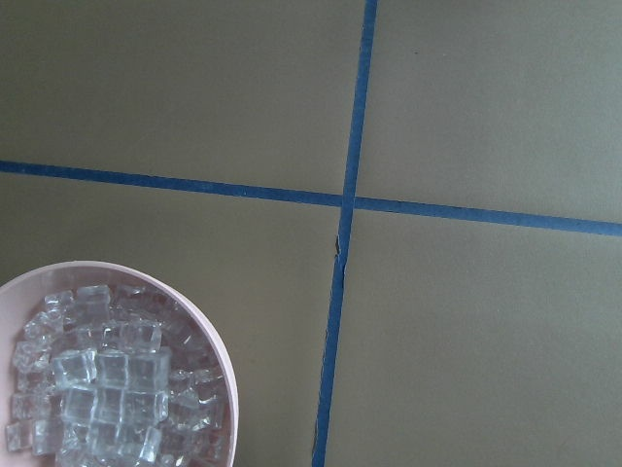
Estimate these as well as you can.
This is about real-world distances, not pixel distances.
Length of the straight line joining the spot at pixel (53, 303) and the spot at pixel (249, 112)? 21.5cm
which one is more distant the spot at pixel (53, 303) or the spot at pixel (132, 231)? The spot at pixel (132, 231)
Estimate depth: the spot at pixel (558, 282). 36.1cm
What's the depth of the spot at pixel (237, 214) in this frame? 38.4cm
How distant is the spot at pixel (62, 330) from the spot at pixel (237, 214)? 15.8cm
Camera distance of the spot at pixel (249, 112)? 39.0cm
